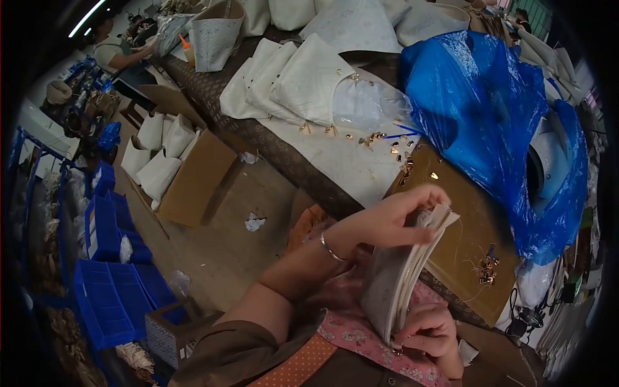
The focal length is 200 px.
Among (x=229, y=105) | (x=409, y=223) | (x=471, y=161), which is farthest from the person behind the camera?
(x=229, y=105)

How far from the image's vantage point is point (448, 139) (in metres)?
0.351

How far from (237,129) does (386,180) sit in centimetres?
44.5

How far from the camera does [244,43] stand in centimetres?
62.2

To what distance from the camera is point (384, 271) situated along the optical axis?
0.278m

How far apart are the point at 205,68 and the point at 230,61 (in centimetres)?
10.6

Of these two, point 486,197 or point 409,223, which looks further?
point 486,197

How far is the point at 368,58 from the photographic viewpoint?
51.8 cm

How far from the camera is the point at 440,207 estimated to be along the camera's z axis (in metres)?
0.178

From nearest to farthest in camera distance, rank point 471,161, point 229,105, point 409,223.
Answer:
point 409,223 < point 471,161 < point 229,105

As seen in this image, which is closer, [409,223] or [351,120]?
[409,223]

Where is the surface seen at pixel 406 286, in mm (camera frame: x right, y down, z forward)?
(133, 126, 235)

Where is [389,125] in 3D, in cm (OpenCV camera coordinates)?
(18.6, -17.2, 43.2)

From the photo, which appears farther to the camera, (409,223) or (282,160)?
(282,160)

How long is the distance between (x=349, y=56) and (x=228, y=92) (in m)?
0.398

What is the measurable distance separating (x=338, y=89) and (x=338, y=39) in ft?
0.484

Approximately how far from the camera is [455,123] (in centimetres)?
34.0

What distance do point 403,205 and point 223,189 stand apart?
4.186 ft

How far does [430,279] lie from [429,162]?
26.5 cm

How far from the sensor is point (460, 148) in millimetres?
340

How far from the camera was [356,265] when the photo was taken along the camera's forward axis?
45.8 cm

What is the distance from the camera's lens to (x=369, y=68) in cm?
50.7

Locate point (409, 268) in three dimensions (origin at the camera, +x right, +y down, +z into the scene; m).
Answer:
(0.133, 0.097, 0.236)
